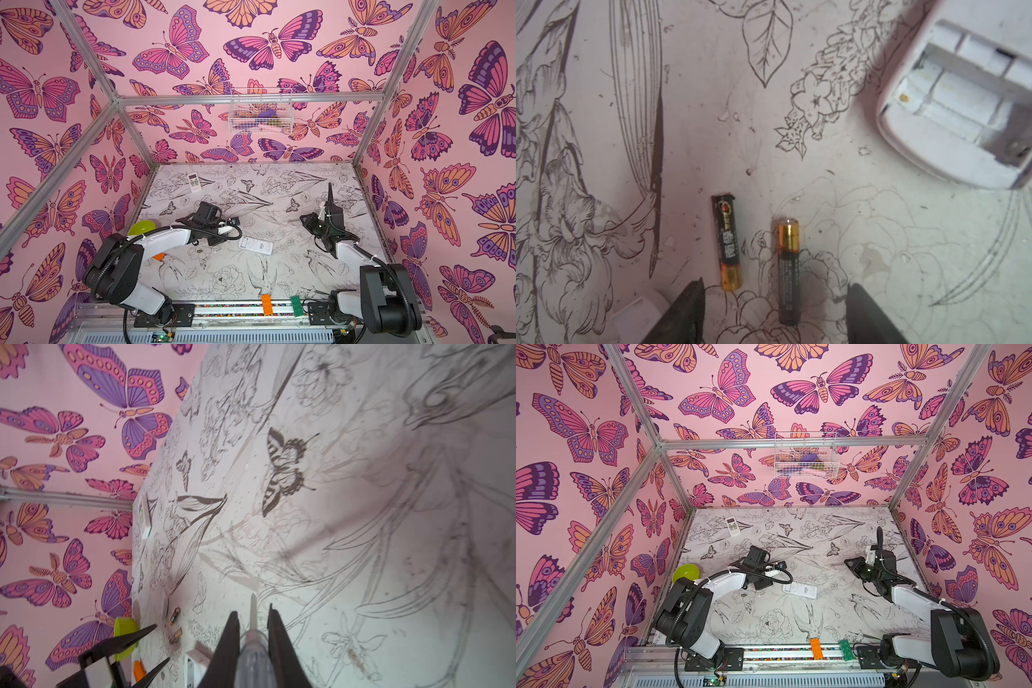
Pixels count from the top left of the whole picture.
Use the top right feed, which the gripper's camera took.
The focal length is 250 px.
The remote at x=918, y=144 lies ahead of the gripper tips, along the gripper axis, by 2.3 cm.
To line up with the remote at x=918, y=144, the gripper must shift right.
